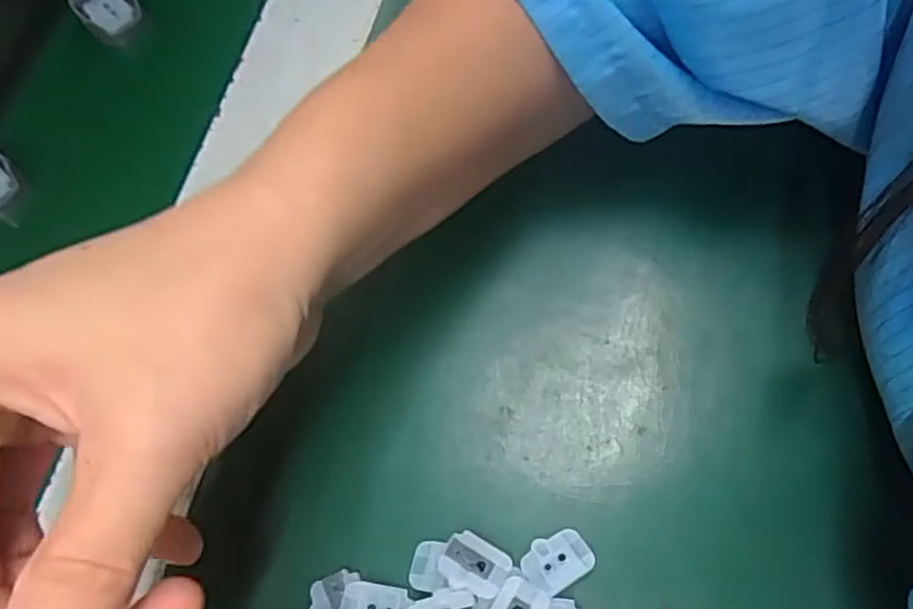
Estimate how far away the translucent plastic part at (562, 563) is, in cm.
22.1
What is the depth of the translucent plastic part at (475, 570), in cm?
21.5
